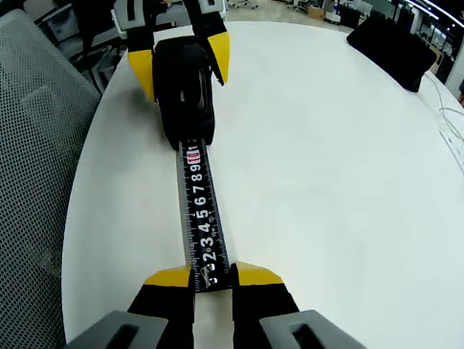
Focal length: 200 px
<question>What's the grasp width for the tape measure at (203, 234) in cm?</question>
<answer>approx. 2.4 centimetres</answer>
<question>What depth would a depth sensor at the camera report for the tape measure at (203, 234) in cm?</question>
<answer>approx. 12.8 centimetres</answer>
